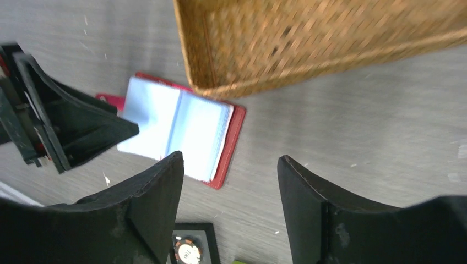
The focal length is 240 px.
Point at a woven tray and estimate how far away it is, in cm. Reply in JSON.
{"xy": [260, 44], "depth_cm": 25.4}
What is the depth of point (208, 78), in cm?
27.3
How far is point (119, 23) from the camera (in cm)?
33.0
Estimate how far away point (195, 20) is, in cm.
26.2
